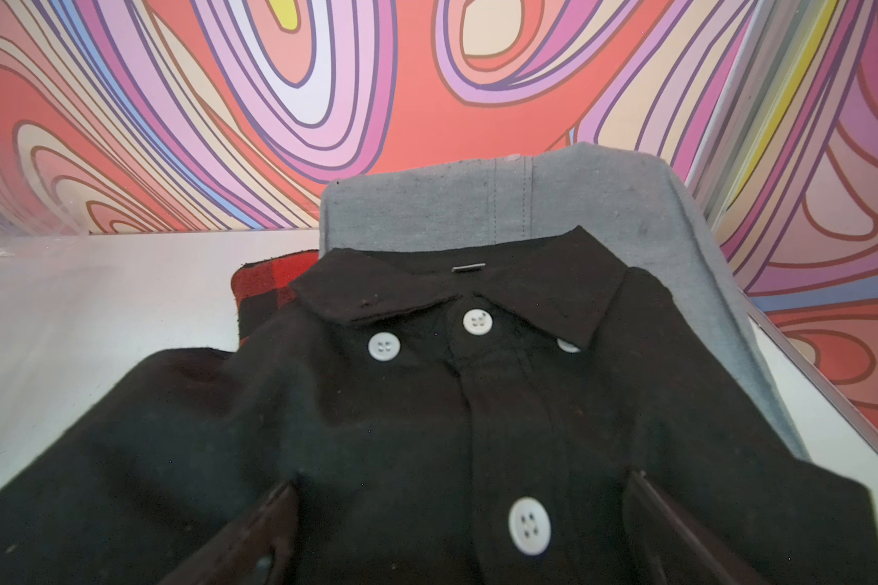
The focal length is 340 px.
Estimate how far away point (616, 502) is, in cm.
9.6
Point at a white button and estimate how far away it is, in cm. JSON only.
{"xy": [529, 523], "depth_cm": 9.1}
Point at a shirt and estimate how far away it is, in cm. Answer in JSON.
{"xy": [454, 402], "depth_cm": 11.5}
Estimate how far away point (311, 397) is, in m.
0.11
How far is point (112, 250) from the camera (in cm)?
37.9
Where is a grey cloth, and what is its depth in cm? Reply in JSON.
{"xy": [478, 202], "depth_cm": 22.9}
